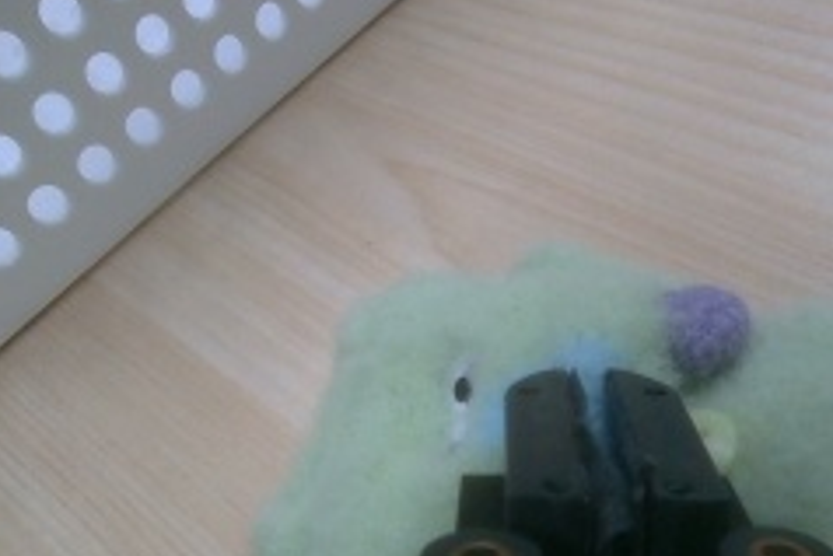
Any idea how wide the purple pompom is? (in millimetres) about 14 mm
